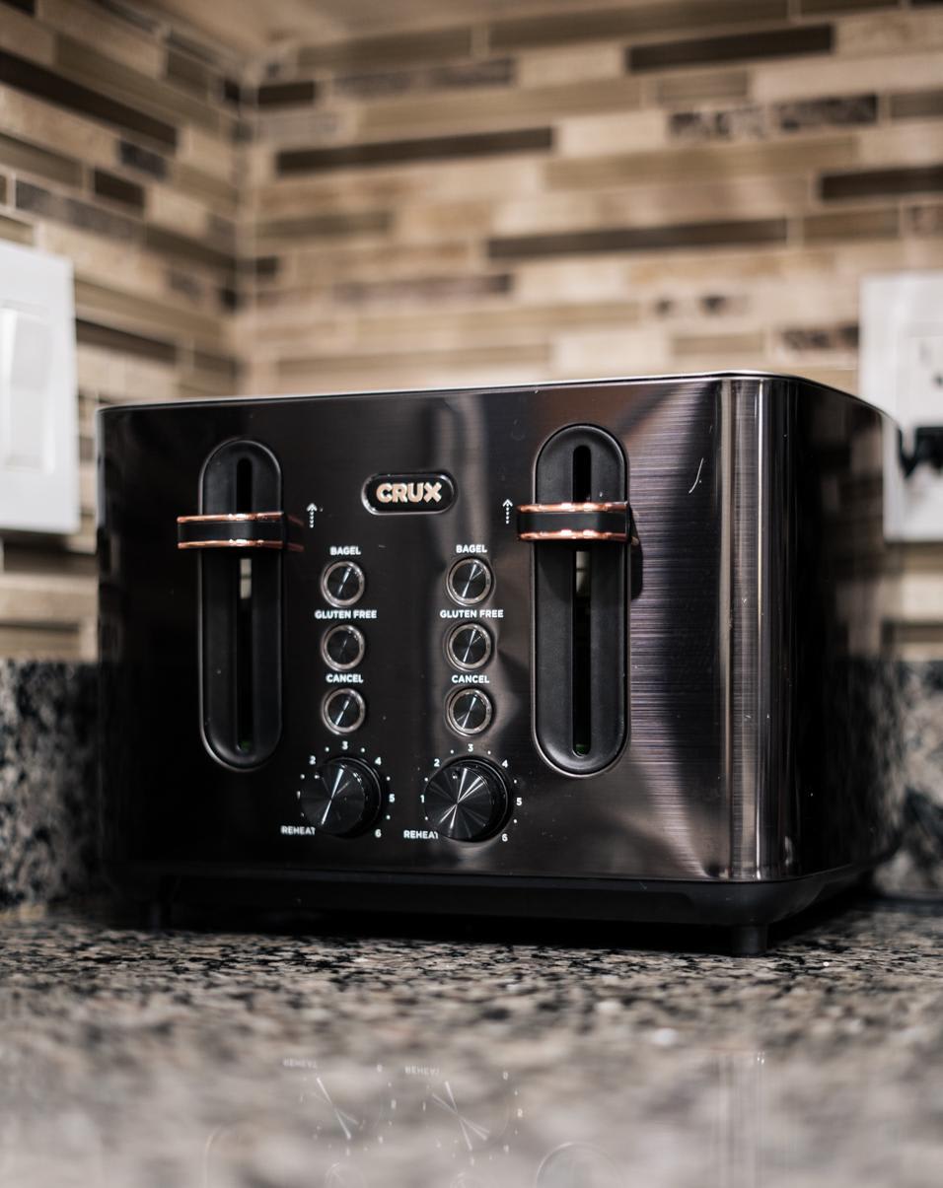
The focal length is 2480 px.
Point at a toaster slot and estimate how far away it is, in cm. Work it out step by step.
Location: (580, 598)
Edge pixels: (578, 425), (580, 775)
Size in pixels = sqrt((580 - 578)^2 + (775 - 425)^2) = 350 px
Actual size ≈ 13.5 cm
Depth = focal length * actual size / size in pixels = 2480 * 13.5 / 350 = 95.7 cm
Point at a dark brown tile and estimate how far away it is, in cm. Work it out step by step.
Location: (640, 238)
Edge pixels: (487, 249), (785, 228)
Size in pixels = sqrt((785 - 487)^2 + (249 - 228)^2) = 299 px
Actual size ≈ 14.6 cm
Depth = focal length * actual size / size in pixels = 2480 * 14.6 / 299 = 121.1 cm
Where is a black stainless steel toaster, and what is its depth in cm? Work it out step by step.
Location: (496, 651)
Edge pixels: (104, 651), (883, 651)
Size in pixels = 883 - 104 = 779 px
Actual size ≈ 30.5 cm
Depth = focal length * actual size / size in pixels = 2480 * 30.5 / 779 = 97.1 cm
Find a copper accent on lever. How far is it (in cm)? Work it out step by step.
Location: (237, 531)
Edge pixels: (178, 531), (299, 524)
Size in pixels = sqrt((299 - 178)^2 + (531 - 524)^2) = 121 px
Actual size ≈ 4.8 cm
Depth = focal length * actual size / size in pixels = 2480 * 4.8 / 121 = 98.4 cm
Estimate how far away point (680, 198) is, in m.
1.210
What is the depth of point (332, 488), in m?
0.988
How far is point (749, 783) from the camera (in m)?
0.934
